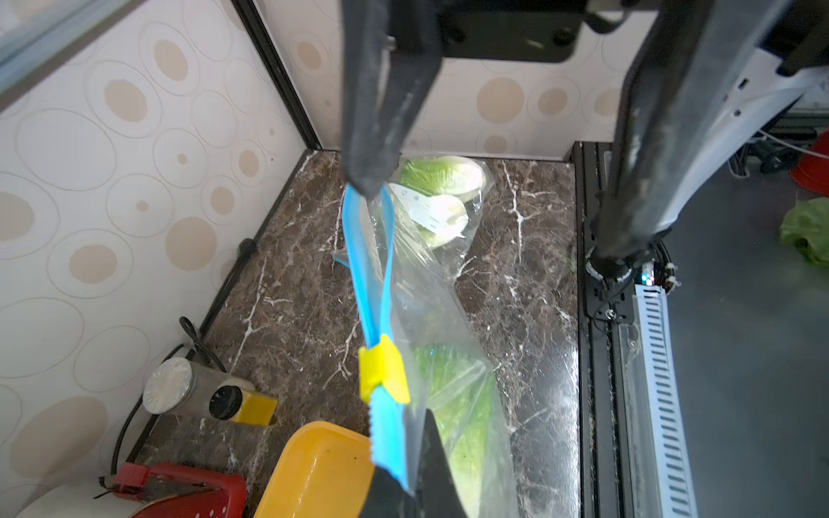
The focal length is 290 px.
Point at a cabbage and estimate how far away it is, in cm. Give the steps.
Position in the image: (435, 175)
Endpoints: (439, 194), (448, 155)
Size in pixels = √((448 − 439)² + (194 − 155)²) = 40 px
Physical size ≈ 8.1 cm
Depth = focal length × physical size / size in pixels = 290 × 8.1 / 40 = 58.7 cm
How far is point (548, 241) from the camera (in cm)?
57.6
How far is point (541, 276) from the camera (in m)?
0.54
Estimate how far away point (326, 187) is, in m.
0.76
